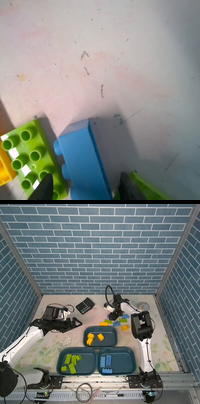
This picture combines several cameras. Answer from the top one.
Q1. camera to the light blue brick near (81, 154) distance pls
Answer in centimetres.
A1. 7.8 cm

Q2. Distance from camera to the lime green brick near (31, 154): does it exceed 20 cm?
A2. no

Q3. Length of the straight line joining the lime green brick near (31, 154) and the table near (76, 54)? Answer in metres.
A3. 0.082 m

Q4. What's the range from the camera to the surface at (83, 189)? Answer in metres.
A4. 0.078 m

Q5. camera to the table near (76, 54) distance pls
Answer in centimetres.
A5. 10.6 cm

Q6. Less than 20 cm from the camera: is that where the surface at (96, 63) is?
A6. yes

